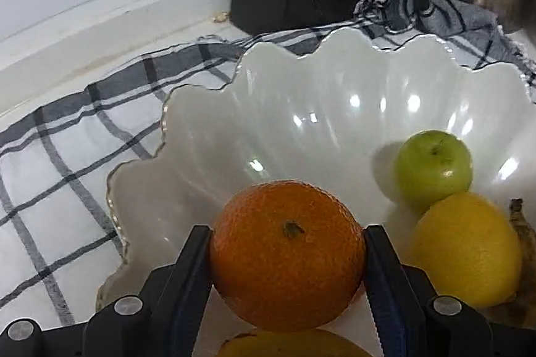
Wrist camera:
**60 millimeters wide hole, the large orange pass or not**
Yes.

**The white scalloped bowl is how far from the camera in millimetres?**
250 millimeters.

**What's the straight distance from the white scalloped bowl near (327, 118) over to the large orange near (286, 248) in millimetres?**
164 millimeters.

**How far is the large orange from me, looking through this camera in millimetres?**
94 millimeters.

